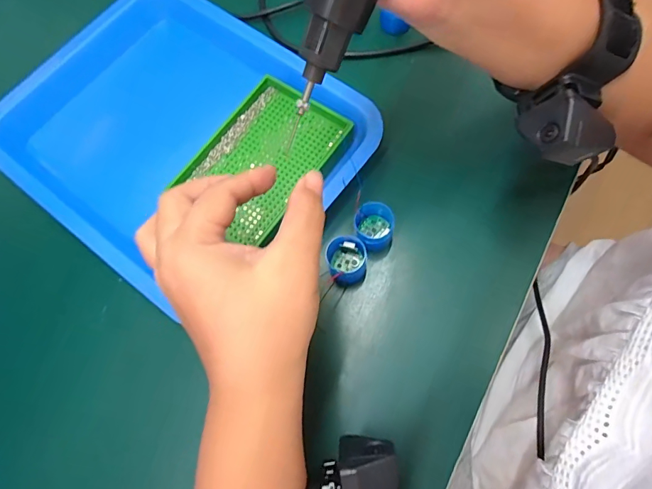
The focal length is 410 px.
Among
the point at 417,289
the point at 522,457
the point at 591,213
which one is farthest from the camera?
the point at 591,213

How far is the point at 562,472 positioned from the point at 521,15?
0.243 m

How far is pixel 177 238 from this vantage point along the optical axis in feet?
0.632

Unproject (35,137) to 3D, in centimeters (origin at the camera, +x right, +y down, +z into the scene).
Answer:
(-24.4, -8.9, 36.6)

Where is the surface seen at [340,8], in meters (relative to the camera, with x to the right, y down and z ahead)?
(0.007, -0.102, 0.184)

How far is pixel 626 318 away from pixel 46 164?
0.451 metres

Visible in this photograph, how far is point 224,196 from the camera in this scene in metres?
0.212

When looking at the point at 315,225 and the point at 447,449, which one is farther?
the point at 447,449

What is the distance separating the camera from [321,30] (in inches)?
7.46

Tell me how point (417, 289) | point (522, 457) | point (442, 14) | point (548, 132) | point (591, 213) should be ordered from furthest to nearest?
point (591, 213)
point (417, 289)
point (522, 457)
point (548, 132)
point (442, 14)

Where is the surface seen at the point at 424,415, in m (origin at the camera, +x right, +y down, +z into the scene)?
(0.082, 0.143, 0.336)

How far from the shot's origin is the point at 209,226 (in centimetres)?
19.7

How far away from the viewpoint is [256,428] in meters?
0.179

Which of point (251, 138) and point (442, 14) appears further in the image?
point (251, 138)

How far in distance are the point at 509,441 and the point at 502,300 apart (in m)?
0.120

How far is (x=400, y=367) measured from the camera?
1.148 feet

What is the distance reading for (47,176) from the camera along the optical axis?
357mm

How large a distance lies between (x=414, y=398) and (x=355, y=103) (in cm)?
24.9

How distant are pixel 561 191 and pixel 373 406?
0.232m

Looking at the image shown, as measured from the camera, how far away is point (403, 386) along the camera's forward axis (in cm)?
34.3

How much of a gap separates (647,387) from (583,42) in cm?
18.8

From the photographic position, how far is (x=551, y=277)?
1.383 feet

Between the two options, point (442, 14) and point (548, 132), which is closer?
point (442, 14)
